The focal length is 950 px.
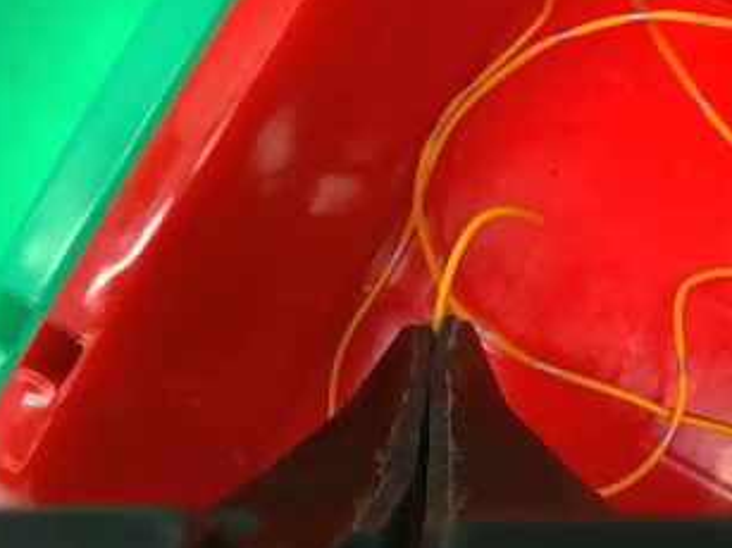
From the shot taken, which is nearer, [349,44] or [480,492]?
[480,492]

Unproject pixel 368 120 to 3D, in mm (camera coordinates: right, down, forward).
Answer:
(1, -26, 161)

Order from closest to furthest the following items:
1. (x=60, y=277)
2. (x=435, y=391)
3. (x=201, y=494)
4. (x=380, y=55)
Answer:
(x=435, y=391) < (x=60, y=277) < (x=380, y=55) < (x=201, y=494)

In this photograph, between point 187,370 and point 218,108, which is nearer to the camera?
point 218,108

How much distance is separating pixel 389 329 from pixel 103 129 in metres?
0.077

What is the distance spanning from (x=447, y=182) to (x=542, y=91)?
2.6cm

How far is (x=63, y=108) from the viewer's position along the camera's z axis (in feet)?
0.742

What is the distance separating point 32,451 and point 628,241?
0.361 feet

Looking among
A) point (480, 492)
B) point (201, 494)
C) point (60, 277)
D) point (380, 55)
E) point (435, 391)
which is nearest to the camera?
point (480, 492)

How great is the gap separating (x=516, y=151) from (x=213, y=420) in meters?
0.077

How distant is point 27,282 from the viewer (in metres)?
0.134

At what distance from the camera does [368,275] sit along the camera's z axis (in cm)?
19.2

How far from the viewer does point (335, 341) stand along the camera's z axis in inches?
7.58

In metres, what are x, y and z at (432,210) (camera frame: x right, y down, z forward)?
(0.014, -0.013, 0.191)

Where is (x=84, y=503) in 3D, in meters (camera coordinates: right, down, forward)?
(-0.040, 0.033, 0.143)

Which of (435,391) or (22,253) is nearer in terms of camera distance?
(435,391)

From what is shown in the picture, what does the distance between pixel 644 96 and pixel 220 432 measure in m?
0.102

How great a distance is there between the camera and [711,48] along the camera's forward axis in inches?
6.92

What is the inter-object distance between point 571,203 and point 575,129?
0.015 m

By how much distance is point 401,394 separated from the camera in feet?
0.363

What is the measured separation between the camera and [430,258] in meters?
0.190

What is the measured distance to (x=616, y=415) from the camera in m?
0.175

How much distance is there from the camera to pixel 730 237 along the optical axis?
0.567 ft
